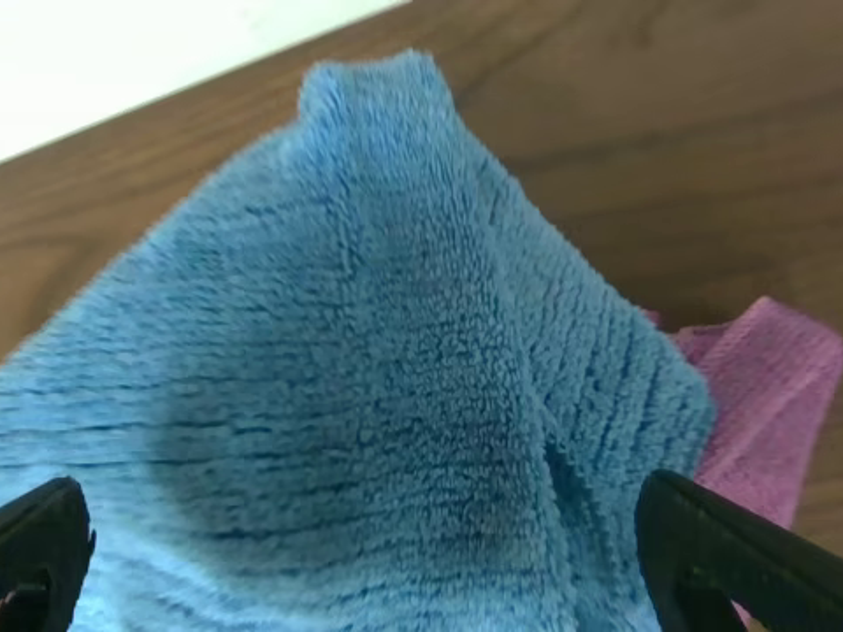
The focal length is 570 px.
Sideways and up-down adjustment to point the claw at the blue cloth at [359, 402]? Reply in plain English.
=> In the wrist camera view, aligning the jaws with the blue cloth takes a move of 2 millimeters to the right and 4 millimeters up.
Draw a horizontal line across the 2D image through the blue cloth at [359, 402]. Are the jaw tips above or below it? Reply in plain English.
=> In the 2D image, the jaw tips are below the blue cloth at [359, 402].
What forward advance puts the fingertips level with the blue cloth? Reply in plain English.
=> Projected onto the approach axis, the distance from the fingertips to the blue cloth comes to 30 millimeters.
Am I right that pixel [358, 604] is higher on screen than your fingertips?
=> No.
